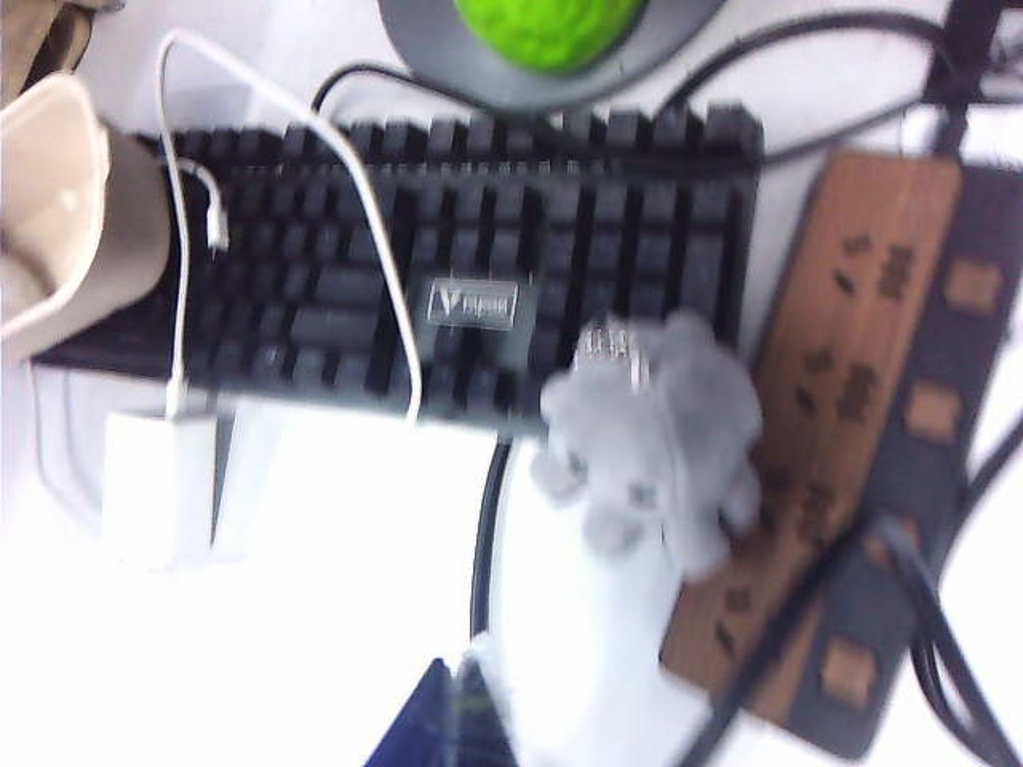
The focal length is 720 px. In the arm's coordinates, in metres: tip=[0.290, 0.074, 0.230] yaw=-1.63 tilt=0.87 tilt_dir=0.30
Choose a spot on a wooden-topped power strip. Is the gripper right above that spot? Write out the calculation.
Wooden-topped power strip: at (847, 433)
Spot straight below the gripper: (695, 608)
Gap right in the picture: about 0.052 m
Gap up in the picture: about 0.057 m
Picture right, in the arm's axes = (cos(yaw), sin(yaw)) = (cos(-1.63), sin(-1.63)) = (-0.059, -0.998)
Picture up, in the arm's axes = (-sin(yaw), cos(yaw)) = (0.998, -0.059)
Move = gap right * picture right + gap up * picture up = 0.052 * (-0.059, -0.998) + 0.057 * (0.998, -0.059) = (0.054, -0.055) m
New position = tip + move = (0.290, 0.074) + (0.054, -0.055) = (0.344, 0.019) m
Distance to move = sqrt(0.054^2 + (-0.055)^2) = 0.077 m
Lined up (within 0.02 m)? 0.077 >= 0.02, so no
